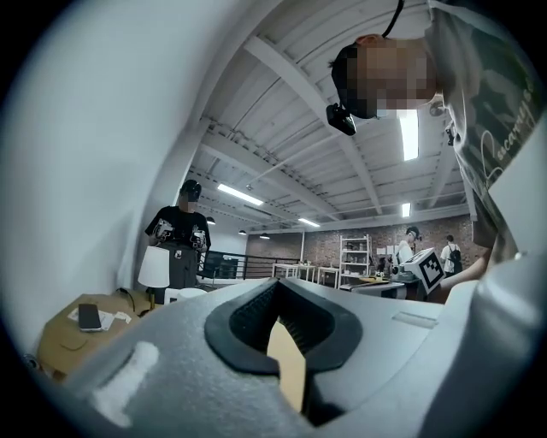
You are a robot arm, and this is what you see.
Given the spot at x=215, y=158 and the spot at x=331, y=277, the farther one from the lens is the spot at x=331, y=277.
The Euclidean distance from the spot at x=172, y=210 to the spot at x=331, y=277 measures 5.29 metres.
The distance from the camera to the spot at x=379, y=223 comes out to 3.73 metres.
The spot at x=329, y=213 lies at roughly 4.20 metres from the camera.
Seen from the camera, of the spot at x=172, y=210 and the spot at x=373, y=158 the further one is the spot at x=373, y=158.
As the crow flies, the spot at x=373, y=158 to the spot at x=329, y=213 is 2.40 metres.
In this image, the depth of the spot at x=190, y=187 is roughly 0.90 metres.
